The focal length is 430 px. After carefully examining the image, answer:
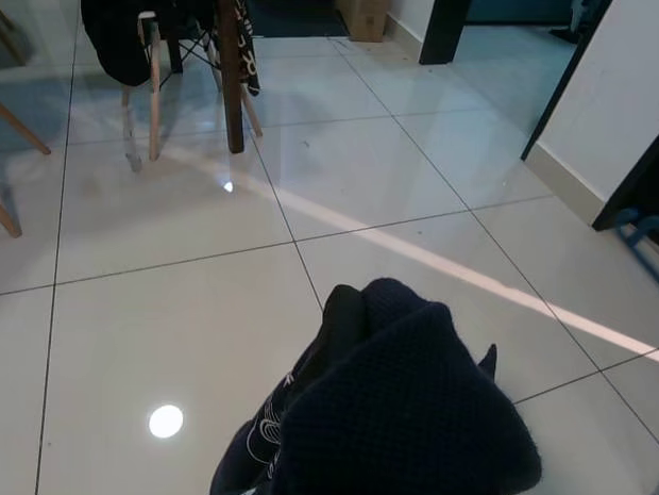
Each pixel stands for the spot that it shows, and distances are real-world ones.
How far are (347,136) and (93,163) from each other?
2.575ft

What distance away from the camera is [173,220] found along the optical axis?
1.127 m

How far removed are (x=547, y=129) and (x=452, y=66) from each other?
731 mm

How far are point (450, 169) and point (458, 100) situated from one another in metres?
0.492

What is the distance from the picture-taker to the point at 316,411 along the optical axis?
0.234 ft

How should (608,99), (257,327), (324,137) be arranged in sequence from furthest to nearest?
(324,137), (608,99), (257,327)

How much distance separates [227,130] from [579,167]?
106.9cm

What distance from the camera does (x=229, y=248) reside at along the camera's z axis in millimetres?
1080

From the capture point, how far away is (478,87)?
1824 millimetres

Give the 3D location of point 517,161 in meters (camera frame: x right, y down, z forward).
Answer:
(0.649, -0.297, 1.476)

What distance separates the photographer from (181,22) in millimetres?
1053

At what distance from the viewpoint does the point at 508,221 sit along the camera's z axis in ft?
4.108

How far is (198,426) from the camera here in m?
0.790

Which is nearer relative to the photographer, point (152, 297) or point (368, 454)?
point (368, 454)

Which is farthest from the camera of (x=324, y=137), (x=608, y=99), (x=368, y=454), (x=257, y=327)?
(x=324, y=137)

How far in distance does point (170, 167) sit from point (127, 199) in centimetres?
16.9

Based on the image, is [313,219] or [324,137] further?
[324,137]

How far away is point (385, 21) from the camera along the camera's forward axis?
6.869ft

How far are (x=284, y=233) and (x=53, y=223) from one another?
571mm

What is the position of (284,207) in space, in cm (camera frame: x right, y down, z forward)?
(-12.4, -11.2, 120.2)

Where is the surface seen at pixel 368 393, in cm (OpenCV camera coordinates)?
(0.6, 2.4, 7.1)

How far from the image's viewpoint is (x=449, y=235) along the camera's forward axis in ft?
3.900

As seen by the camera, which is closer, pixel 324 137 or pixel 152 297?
pixel 152 297
